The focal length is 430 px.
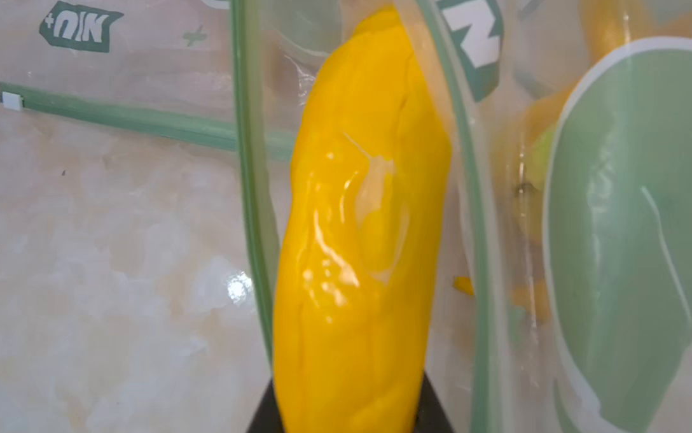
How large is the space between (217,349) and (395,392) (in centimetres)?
14.9

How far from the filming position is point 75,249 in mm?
227

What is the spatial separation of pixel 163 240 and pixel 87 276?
37 mm

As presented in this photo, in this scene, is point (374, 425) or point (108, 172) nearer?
point (374, 425)

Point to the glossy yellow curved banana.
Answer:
[359,248]

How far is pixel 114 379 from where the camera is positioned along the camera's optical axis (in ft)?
0.64

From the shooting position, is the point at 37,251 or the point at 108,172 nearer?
the point at 37,251

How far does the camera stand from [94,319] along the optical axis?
20.8 centimetres

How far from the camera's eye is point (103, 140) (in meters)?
0.27

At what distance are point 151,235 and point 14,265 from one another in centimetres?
6.4

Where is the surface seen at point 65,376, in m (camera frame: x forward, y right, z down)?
(0.196, -0.118, 0.061)

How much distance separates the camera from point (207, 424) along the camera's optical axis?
0.609ft

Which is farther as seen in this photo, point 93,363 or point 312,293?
point 93,363

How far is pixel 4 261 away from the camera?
22.4 centimetres

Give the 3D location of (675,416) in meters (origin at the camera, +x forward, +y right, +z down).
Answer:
(0.184, 0.136, 0.075)

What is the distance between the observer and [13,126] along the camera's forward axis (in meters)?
0.27

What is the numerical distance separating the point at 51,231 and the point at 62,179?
3.4 centimetres

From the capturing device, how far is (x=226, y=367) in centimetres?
19.7
